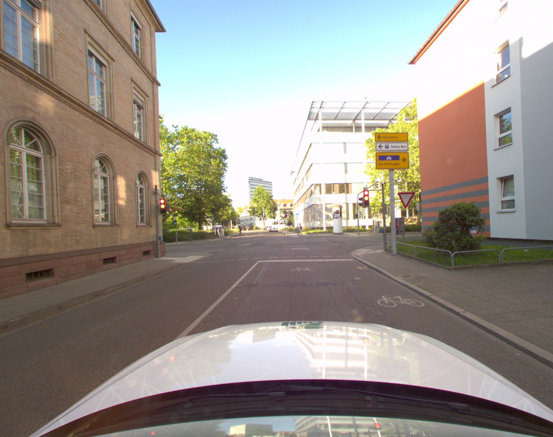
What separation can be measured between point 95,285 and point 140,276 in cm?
134

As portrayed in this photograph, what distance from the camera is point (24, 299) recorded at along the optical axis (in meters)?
6.51

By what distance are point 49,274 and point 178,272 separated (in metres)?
3.55

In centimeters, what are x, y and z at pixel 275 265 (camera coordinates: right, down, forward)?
(1, 181, 988)

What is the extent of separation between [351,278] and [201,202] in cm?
3901

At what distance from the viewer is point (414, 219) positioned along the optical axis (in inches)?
1646

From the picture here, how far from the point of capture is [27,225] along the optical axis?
7.46m

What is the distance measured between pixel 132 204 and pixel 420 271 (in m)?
12.6

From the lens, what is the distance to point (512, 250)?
7.73m

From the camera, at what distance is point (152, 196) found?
48.7 ft

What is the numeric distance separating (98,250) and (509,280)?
12870mm

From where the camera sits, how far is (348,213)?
153 ft

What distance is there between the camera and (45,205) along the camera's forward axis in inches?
330

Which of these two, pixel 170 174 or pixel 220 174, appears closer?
pixel 170 174

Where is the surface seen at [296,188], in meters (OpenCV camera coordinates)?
(6.87, -9.01, 78.52)

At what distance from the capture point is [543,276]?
5.44m

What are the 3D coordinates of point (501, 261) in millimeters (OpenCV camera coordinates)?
(6713, 1260, 6945)

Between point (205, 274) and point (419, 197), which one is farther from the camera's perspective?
point (419, 197)

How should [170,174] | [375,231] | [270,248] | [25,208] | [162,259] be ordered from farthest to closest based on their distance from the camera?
[375,231]
[170,174]
[270,248]
[162,259]
[25,208]

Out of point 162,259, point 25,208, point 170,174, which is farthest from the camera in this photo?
point 170,174

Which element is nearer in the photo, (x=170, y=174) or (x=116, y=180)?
(x=116, y=180)

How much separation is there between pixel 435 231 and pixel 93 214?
12580mm

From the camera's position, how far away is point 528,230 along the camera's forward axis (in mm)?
9127
